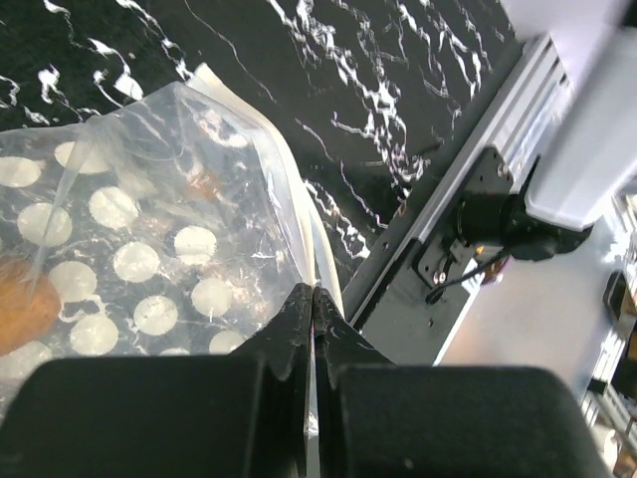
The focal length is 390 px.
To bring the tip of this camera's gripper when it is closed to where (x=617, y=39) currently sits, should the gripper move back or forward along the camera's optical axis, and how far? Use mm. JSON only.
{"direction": "forward", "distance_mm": 35}

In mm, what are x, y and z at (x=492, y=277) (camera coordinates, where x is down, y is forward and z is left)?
(46, 511, -228)

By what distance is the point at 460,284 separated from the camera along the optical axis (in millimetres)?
479

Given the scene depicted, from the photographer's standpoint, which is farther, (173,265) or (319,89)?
(319,89)

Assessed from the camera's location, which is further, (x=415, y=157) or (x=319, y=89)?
(x=415, y=157)

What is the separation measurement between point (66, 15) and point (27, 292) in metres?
0.184

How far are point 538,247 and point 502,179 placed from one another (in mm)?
169

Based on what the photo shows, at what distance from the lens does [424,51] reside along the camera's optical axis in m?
0.427

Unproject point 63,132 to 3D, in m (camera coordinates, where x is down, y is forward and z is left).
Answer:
(-0.074, 0.257, 0.172)

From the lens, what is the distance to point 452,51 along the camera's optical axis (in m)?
0.451

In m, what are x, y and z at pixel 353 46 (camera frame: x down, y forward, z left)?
(-0.192, 0.377, -0.033)

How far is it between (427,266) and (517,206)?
0.112m

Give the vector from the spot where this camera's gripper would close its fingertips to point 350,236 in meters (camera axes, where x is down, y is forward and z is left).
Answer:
(-0.025, 0.241, -0.033)

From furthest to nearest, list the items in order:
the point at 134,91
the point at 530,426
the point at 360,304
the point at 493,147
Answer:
the point at 493,147 > the point at 360,304 > the point at 134,91 > the point at 530,426

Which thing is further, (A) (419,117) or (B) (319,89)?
(A) (419,117)

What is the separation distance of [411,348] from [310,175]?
0.229 metres

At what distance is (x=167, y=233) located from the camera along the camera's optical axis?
30.2 centimetres

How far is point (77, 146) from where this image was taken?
263mm

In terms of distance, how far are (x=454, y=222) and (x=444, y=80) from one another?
0.165 meters

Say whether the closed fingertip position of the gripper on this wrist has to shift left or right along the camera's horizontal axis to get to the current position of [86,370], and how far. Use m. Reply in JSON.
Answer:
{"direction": "left", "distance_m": 0.018}

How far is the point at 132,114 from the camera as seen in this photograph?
0.280 meters

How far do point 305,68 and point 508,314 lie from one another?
16.67 inches

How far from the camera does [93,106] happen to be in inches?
10.45

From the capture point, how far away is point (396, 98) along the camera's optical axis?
0.410 meters

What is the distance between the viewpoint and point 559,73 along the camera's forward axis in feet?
1.888

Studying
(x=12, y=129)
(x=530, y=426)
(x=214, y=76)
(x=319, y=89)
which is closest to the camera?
(x=530, y=426)

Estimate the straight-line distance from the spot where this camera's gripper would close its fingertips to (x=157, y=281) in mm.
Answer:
196
